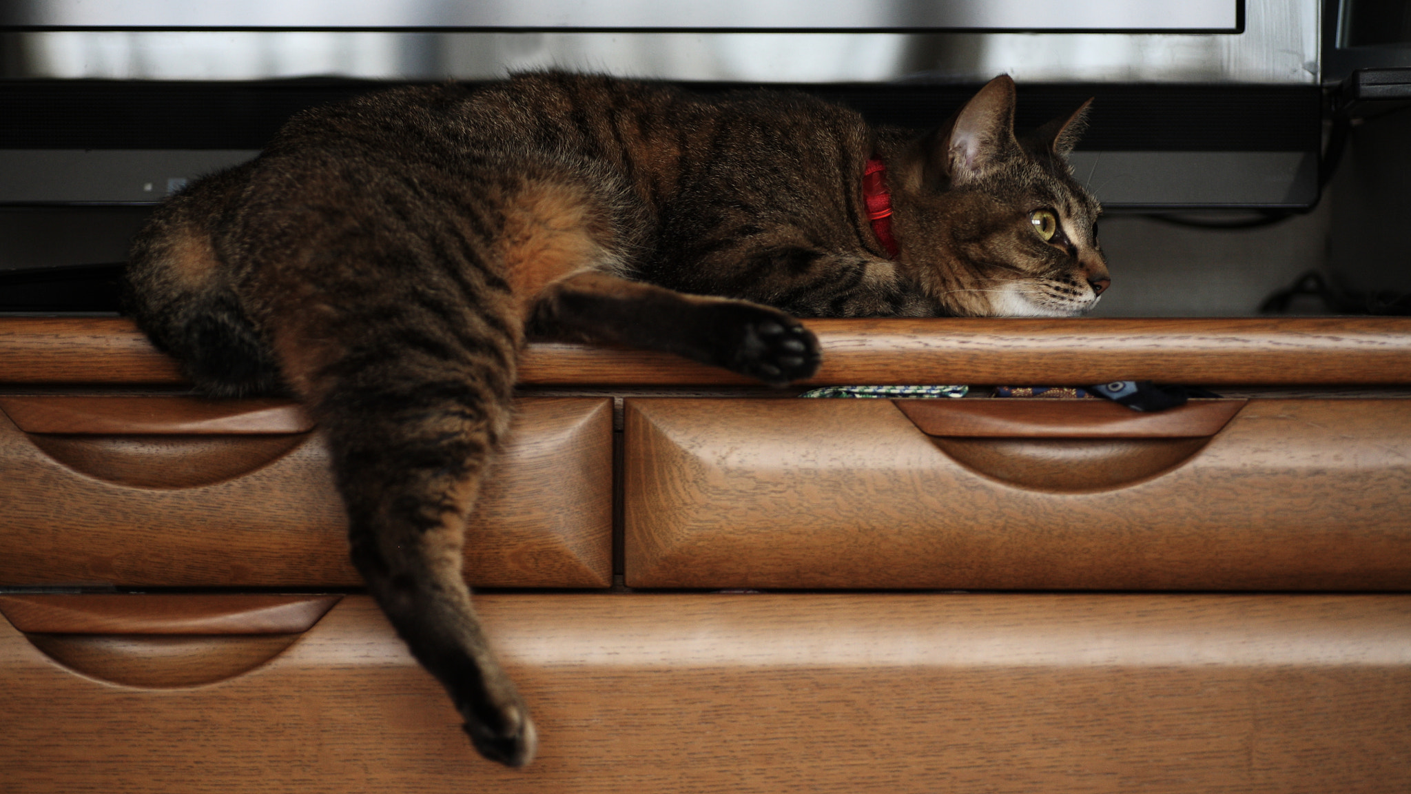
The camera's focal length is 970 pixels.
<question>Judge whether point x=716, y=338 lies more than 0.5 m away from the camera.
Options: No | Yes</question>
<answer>No</answer>
